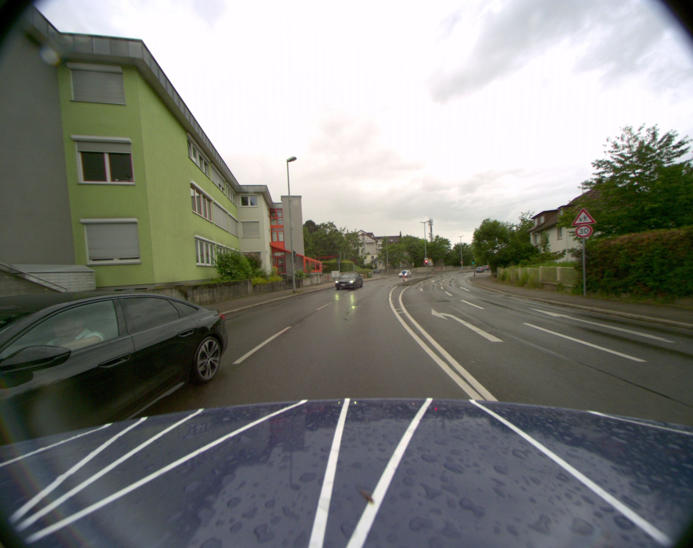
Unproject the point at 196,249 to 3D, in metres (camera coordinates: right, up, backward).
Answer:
(-9.39, 1.71, -15.10)

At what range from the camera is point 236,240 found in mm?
24455

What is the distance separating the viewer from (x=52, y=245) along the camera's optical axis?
8774mm

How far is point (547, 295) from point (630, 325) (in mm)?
7232

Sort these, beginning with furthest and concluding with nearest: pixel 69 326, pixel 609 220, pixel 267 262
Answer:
pixel 267 262
pixel 609 220
pixel 69 326

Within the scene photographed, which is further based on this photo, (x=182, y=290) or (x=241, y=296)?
(x=241, y=296)

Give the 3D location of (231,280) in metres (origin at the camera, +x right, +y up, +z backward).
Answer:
(-7.48, -0.24, -15.59)

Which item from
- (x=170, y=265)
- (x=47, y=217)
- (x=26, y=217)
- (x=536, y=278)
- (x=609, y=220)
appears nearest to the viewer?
(x=26, y=217)

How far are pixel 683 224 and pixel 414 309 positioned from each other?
12.9 meters

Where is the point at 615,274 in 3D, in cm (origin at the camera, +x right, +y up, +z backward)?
(1124, 11, -1023)

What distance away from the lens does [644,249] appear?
882 cm

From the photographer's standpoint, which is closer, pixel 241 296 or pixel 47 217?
pixel 47 217

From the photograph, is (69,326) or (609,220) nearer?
(69,326)

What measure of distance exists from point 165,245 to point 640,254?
19332mm

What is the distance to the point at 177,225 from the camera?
12.6 meters

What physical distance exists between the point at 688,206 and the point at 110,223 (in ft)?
83.1

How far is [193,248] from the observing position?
563 inches

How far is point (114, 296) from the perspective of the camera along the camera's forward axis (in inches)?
368

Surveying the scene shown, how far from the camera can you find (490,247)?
3299 centimetres

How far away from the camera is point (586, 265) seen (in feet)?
37.8

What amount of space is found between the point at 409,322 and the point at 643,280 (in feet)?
29.6

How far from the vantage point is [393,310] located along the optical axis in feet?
34.7

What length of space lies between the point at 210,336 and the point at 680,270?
13.6 metres
